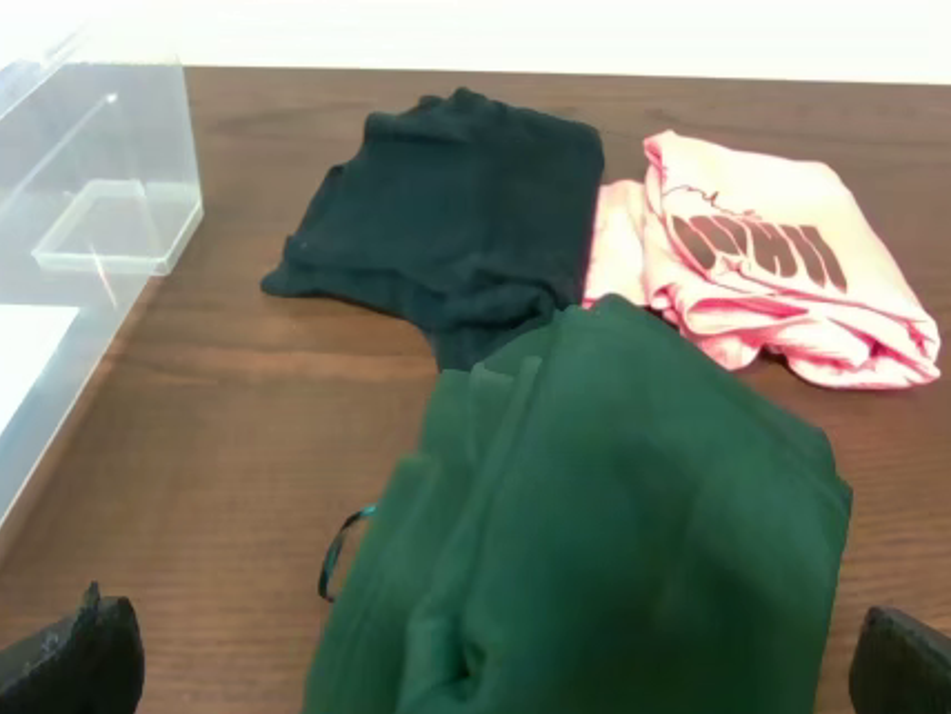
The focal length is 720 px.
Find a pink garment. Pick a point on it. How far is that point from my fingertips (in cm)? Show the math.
Where the fingertips would meet: at (494, 662), depth ≈ 9.5 cm
Pink garment: at (736, 245), depth ≈ 32.2 cm
Forward = object depth − fingertip depth = 32.2 − 9.5 = 22.7 cm
Right of the fingertips ≈ 10.8 cm
Down from the fingertips ≈ -10.3 cm
Distance = √(forward² + right² + down²) = √(22.7² + 10.8² + (-10.3)²) = 27.2 cm
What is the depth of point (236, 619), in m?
0.238
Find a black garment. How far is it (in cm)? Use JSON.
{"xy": [441, 236], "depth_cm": 36.4}
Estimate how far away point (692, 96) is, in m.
0.545
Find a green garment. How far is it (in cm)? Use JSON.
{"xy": [569, 655], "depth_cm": 17.0}
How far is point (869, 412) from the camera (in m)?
0.317
